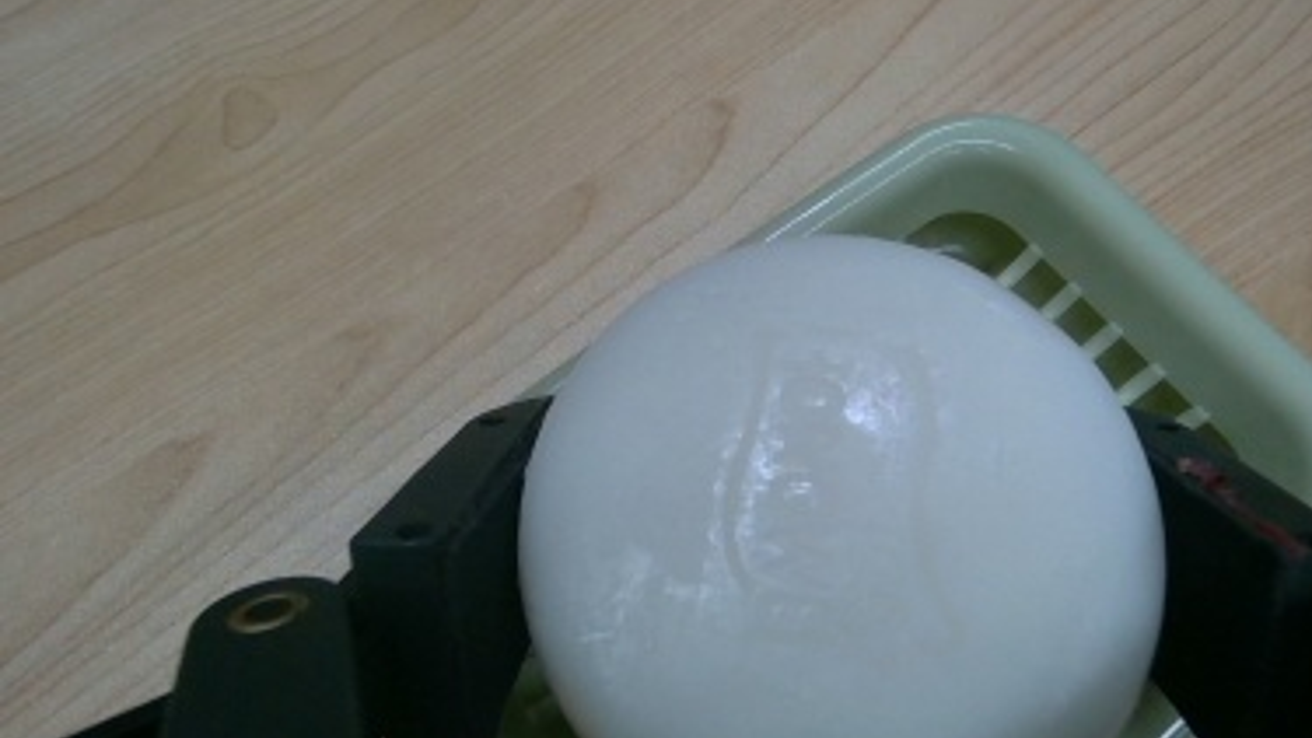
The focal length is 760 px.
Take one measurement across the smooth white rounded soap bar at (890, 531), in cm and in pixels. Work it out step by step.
Actual size ≈ 6.1 cm
Edges: (523, 531), (1159, 531)
Apparent size = 1159 - 523 = 636 px
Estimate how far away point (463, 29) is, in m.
0.161
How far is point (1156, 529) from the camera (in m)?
0.074
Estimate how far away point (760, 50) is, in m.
0.160
